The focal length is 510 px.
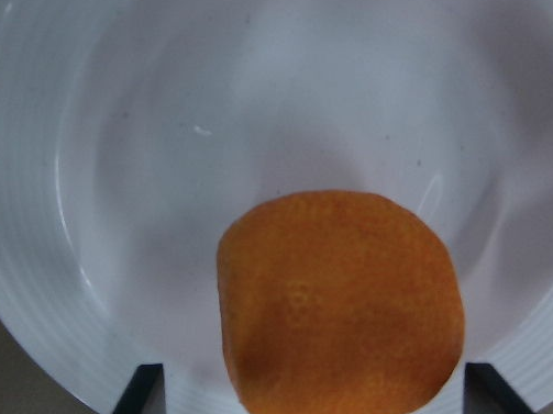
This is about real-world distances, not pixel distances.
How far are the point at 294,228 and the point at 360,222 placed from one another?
1.8 cm

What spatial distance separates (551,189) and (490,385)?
2.81 inches

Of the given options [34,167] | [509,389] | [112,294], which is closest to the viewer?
[509,389]

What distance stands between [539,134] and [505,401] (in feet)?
0.274

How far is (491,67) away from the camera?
0.504 feet

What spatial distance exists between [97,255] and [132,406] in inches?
2.51

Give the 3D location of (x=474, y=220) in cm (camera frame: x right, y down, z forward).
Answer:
(7.1, 0.5, 18.5)

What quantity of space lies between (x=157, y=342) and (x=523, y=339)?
0.134 m

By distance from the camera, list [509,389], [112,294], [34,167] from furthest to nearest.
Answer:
[112,294] > [34,167] > [509,389]

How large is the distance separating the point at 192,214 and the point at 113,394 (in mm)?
74

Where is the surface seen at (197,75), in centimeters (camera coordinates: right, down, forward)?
(-2.4, -4.0, 15.5)

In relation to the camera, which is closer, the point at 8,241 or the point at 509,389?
the point at 509,389

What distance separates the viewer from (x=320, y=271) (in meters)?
0.130

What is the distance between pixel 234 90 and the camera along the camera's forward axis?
160 mm

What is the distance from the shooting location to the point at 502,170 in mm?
173

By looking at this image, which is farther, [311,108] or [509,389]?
[311,108]

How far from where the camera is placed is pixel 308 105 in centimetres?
16.5

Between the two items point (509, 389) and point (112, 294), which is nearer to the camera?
point (509, 389)

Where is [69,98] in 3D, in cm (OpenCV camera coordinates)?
(-5.9, -3.1, 14.5)

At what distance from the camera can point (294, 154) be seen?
17.4 cm

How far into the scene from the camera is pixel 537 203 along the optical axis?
0.171 m

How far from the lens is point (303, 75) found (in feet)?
0.524

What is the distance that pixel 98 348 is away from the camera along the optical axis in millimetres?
182
